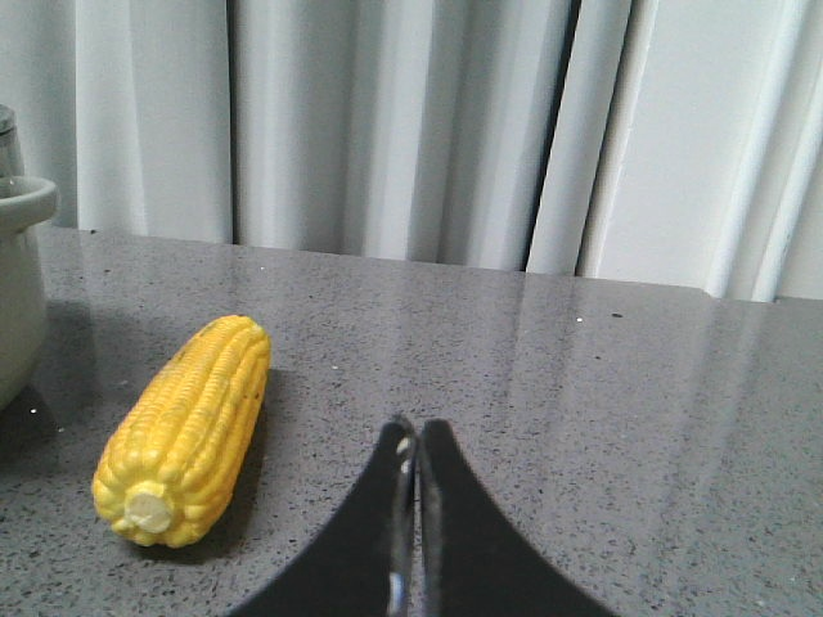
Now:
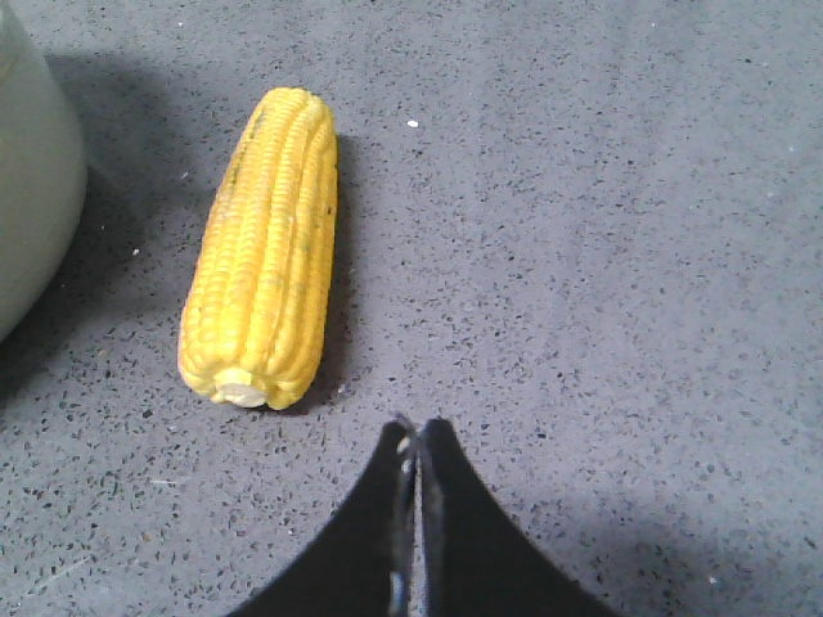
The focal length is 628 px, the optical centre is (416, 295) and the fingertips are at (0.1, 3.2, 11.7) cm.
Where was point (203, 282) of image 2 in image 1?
[138, 412]
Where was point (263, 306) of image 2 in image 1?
[191, 428]
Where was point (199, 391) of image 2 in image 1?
[105, 513]
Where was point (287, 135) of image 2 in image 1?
[232, 337]
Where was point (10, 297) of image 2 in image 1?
out of view
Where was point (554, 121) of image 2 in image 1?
[451, 377]
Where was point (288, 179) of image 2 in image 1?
[228, 359]
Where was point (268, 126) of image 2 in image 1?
[217, 330]
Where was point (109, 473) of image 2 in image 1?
out of view
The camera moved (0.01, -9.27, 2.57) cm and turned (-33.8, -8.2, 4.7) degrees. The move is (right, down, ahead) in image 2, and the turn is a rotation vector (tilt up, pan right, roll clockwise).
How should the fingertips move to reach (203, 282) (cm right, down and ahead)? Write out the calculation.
Same point in image 1: (138, 412)
Lens distortion: small
Corrected for the turn = (138, 412) rotated by (33.8, 8.2, -4.7) degrees = (224, 49)
Parallax in y = 49 - 282 = -233 px
Pixels from centre = 49 - 295 = -246 px
Depth = (focal length * move down - pixels from centre * move ahead) / parallax = (628 * (-9.27) - (-246) * 2.57) / (-233) = (-5821.56 - (-632.22)) / (-233) = -5189.34 / (-233) = 22.3 cm
Right of the camera = (x - centre x) * depth / focal length = (203 - 416) * 22.3 / 628 = -7.6 cm
Down from the camera = (y - centre y) * depth / focal length = (282 - 295) * 22.3 / 628 = -0.5 cm
Offset = (right, down, depth) - fingertips = (-7.6, -0.5, 22.3) - (0.1, 3.2, 11.7) = (-7.7, -3.7, 10.6) cm
Between the fingers? no
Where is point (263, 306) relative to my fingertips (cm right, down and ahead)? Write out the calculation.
Same point in image 1: (191, 428)
Lens distortion: small
Corrected for the turn = (191, 428) rotated by (33.8, 8.2, -4.7) degrees = (278, 61)
Parallax in y = 61 - 306 = -245 px
Pixels from centre = 61 - 295 = -234 px
Depth = (focal length * move down - pixels from centre * move ahead) / parallax = (628 * (-9.27) - (-234) * 2.57) / (-245) = (-5821.56 - (-601.38)) / (-245) = -5220.18 / (-245) = 21.3 cm
Right of the camera = (x - centre x) * depth / focal length = (263 - 416) * 21.3 / 628 = -5.2 cm
Down from the camera = (y - centre y) * depth / focal length = (306 - 295) * 21.3 / 628 = 0.4 cm
Offset = (right, down, depth) - fingertips = (-5.2, 0.4, 21.3) - (0.1, 3.2, 11.7) = (-5.3, -2.8, 9.6) cm
Between the fingers? no
